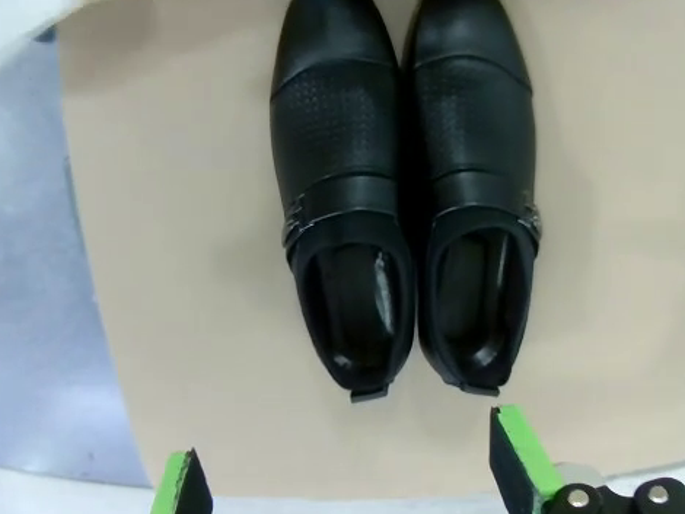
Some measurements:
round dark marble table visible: no
distance the spot at pixel [60, 278] to the spot at pixel [395, 184] (m): 1.318
estimated depth of the brown table located at [204, 277] (m): 0.400
the spot at pixel [91, 294] distance to camera (m): 1.333
